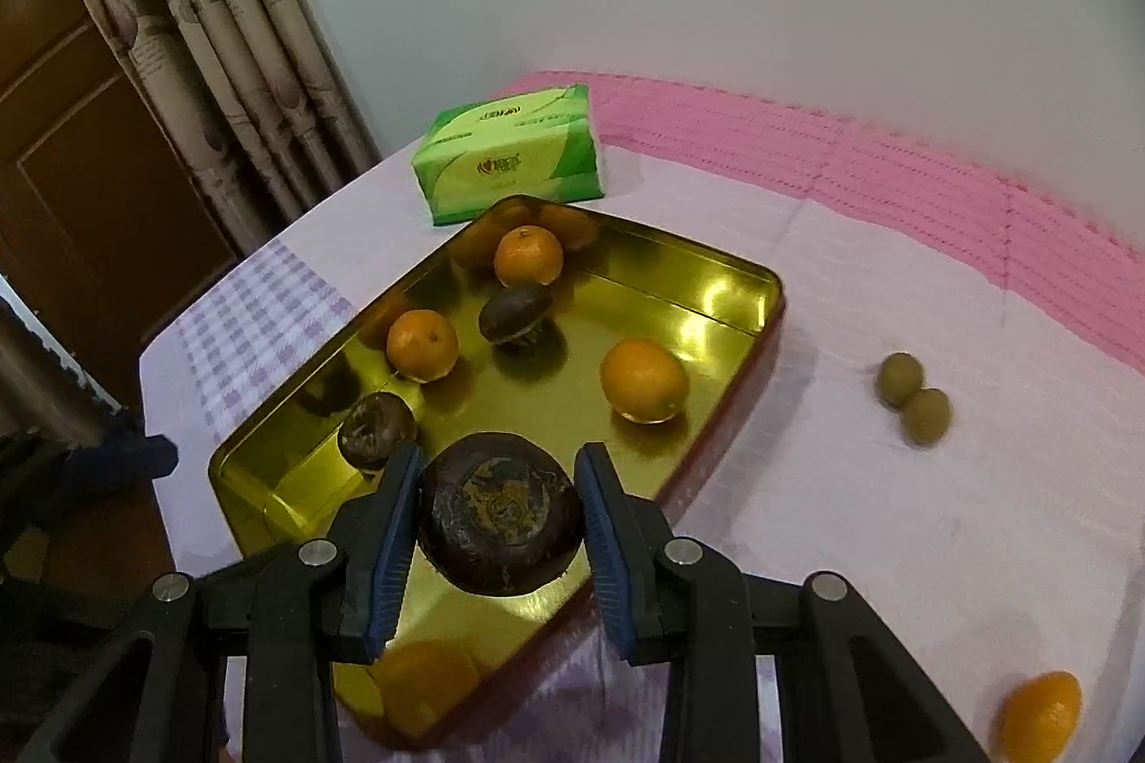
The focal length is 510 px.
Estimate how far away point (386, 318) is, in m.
0.269
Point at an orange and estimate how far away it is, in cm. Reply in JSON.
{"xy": [645, 383], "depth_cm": 20.2}
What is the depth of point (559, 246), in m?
0.290
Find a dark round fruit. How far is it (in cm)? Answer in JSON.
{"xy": [500, 505], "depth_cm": 10.1}
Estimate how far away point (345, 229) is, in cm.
43.7
